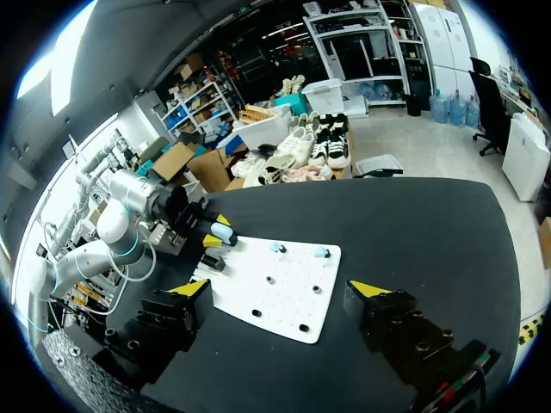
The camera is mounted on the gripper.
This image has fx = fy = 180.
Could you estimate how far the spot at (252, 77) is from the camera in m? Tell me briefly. Roughly 2.935 m.
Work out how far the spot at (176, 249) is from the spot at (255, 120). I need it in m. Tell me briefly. Roughly 1.162 m.
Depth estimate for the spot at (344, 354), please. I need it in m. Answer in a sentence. The camera is 0.175 m from the spot at (344, 354).
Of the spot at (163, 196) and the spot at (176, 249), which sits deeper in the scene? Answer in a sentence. The spot at (176, 249) is the farther one.
